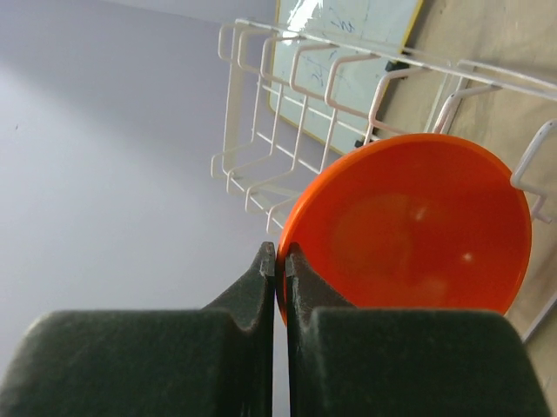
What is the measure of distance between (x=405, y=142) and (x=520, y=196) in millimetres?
60

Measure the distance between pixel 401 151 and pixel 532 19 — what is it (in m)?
0.161

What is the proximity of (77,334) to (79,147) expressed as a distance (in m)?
0.768

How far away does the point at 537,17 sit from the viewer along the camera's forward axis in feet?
0.682

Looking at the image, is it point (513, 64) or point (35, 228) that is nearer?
point (513, 64)

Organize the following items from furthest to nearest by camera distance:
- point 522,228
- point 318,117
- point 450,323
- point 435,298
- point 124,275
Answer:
point 124,275
point 318,117
point 435,298
point 522,228
point 450,323

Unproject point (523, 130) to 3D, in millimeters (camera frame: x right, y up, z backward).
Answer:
(142, 49, -200)

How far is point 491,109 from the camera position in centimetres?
23.9

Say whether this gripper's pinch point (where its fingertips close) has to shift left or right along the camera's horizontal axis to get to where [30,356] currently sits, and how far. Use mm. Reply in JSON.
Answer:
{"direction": "left", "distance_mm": 23}

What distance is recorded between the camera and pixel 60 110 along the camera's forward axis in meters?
0.681

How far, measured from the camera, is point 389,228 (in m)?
0.176

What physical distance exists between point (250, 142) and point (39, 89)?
44.1 centimetres

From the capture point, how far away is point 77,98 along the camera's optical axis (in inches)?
26.87

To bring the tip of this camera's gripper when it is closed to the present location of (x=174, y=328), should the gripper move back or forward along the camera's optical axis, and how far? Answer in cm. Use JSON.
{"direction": "back", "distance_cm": 11.6}

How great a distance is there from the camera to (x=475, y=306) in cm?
17.0

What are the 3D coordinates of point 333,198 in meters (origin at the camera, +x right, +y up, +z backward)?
(0.023, 0.007, -0.158)

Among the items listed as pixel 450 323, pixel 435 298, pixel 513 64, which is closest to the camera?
pixel 450 323

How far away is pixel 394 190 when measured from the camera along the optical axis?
16.5cm

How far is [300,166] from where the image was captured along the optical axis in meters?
0.670

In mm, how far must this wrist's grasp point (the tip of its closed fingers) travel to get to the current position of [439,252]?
87

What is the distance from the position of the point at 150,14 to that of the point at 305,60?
14.51 inches

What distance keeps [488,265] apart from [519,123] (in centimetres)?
9.8

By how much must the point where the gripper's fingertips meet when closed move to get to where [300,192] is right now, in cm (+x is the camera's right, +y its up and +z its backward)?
(3.3, 5.6, -51.9)

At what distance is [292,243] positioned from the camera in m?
0.137

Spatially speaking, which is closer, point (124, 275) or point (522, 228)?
point (522, 228)

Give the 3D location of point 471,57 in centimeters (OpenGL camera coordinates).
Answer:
(15.7, 13.1, -28.3)
